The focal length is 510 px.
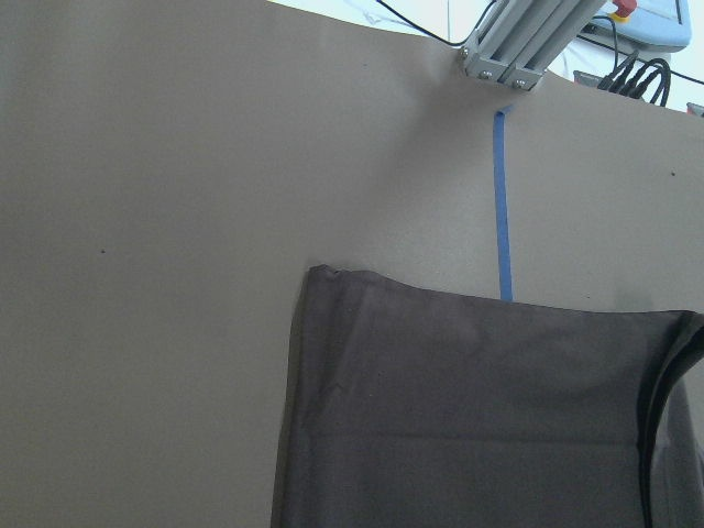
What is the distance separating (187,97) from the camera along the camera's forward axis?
0.370 meters

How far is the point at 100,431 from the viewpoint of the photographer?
0.285 meters

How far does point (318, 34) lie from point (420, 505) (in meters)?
0.362

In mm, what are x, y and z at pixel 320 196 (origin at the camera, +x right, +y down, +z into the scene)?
(-23, -52, 373)

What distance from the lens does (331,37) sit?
0.424m

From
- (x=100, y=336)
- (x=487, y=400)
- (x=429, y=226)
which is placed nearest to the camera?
(x=100, y=336)

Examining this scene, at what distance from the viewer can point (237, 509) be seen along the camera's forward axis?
0.290 metres

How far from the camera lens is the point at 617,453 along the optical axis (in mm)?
366

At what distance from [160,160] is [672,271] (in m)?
0.425

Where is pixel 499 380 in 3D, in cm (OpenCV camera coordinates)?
(10.4, 8.0, 36.0)

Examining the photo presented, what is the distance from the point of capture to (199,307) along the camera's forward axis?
12.69 inches

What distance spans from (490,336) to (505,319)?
20 millimetres

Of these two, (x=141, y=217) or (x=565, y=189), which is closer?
(x=141, y=217)

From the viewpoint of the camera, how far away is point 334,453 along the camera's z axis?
1.024 feet

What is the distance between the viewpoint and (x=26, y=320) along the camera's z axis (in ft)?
0.964

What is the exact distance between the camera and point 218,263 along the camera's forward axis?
1.100 feet

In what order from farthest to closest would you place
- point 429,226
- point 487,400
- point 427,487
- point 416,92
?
point 416,92 → point 429,226 → point 487,400 → point 427,487

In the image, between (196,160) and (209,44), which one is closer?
(196,160)

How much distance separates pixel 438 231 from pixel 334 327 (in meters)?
0.114

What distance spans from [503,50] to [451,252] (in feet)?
0.578

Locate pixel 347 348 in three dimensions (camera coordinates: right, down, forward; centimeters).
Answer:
(-0.4, 5.3, 33.6)

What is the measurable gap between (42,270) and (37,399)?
0.076m
